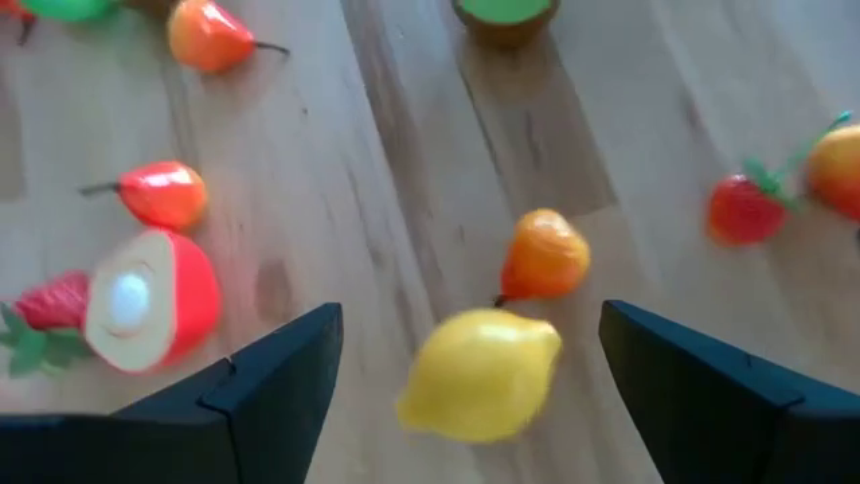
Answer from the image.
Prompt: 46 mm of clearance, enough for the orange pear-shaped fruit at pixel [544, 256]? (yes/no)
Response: Yes

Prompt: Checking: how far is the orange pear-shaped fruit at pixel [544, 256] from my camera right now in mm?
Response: The camera is 155 mm from the orange pear-shaped fruit at pixel [544, 256].

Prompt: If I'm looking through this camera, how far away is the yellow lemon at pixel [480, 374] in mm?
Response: The camera is 136 mm from the yellow lemon at pixel [480, 374].

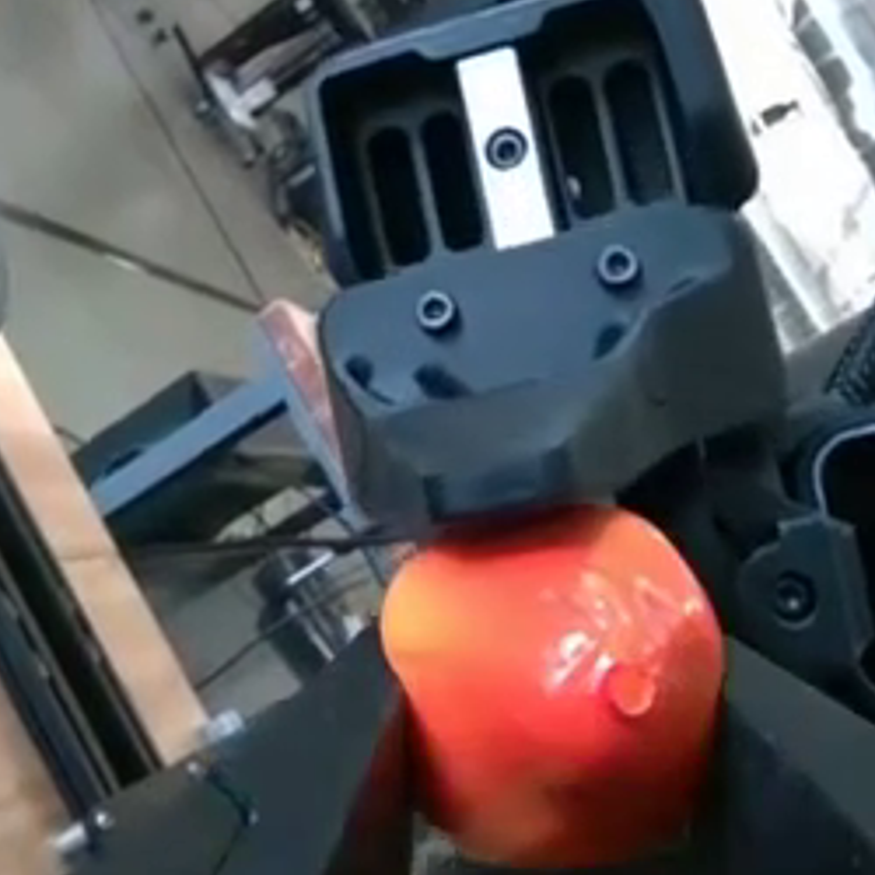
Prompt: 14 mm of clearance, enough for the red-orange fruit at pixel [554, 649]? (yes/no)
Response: No

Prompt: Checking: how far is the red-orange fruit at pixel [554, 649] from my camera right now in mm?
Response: The camera is 86 mm from the red-orange fruit at pixel [554, 649].

